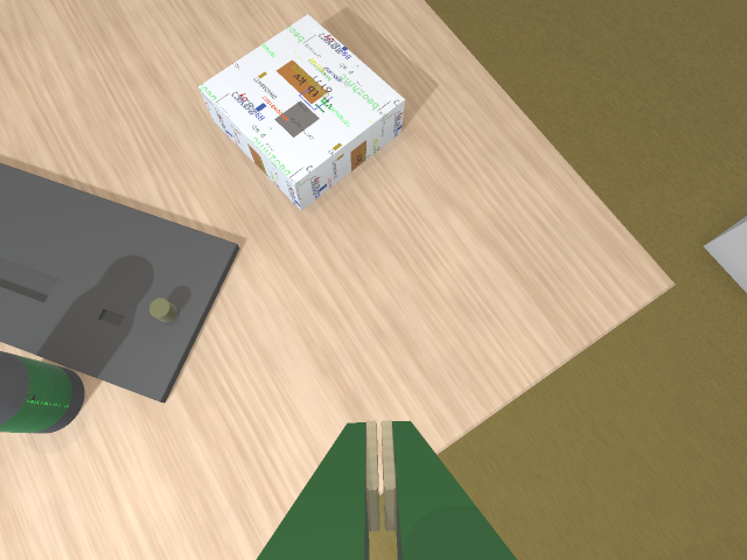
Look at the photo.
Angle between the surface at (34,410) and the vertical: 0°
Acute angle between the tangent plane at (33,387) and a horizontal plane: 90°
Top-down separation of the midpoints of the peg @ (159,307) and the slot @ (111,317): 3.8 cm
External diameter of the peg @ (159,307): 1.3 cm
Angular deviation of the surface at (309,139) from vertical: 90°
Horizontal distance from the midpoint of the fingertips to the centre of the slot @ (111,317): 19.2 cm
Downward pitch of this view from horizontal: 71°
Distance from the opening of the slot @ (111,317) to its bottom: 0.4 cm
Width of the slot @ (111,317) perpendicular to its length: 0.8 cm
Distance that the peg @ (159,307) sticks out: 1.4 cm
